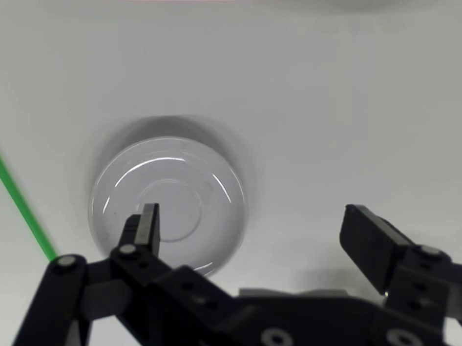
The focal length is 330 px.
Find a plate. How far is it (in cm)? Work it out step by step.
Pixel: (169, 172)
Opposite edges: (93, 187), (246, 216)
Size in the image = √((246 − 93)² + (216 − 187)²) = 156 px
Real size ≈ 14.6 cm
Depth = focal length × real size / size in the image = 330 × 14.6 / 156 = 30.9 cm
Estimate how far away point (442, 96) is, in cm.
30.0
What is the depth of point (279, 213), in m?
0.32
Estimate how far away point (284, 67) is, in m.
0.29
